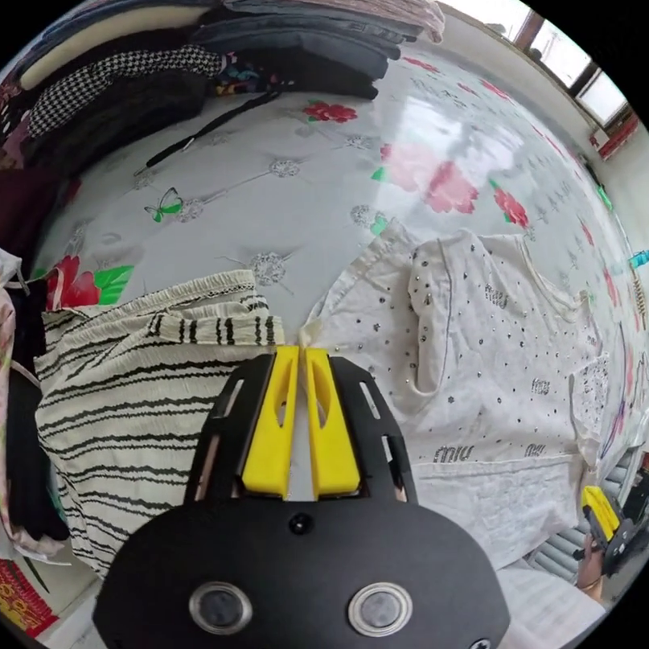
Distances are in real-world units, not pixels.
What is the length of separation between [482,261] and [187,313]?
0.28 m

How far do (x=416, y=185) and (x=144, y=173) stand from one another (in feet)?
1.17

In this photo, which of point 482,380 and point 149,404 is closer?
point 149,404

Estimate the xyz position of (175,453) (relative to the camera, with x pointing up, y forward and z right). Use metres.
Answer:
(-0.099, 0.134, -0.115)

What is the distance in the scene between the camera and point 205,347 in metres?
0.15

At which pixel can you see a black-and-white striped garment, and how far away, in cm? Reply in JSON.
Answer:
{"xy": [134, 406], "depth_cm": 14.0}

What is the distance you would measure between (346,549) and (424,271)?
0.661 ft

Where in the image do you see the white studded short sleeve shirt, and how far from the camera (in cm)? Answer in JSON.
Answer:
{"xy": [480, 342], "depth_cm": 19.7}

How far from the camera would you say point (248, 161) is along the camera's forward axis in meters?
0.23

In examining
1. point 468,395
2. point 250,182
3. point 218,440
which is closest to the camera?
point 218,440

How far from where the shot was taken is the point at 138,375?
0.14 m

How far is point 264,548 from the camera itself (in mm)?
34

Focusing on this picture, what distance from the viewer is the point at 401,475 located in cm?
6.1

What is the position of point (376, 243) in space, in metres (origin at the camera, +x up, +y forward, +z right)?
(0.080, 0.214, 0.051)

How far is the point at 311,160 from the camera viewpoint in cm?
23.4

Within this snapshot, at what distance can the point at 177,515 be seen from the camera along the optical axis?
1.46 inches

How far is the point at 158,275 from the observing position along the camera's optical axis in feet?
0.60

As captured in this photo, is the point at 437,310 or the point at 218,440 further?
the point at 437,310

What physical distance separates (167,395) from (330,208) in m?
0.23
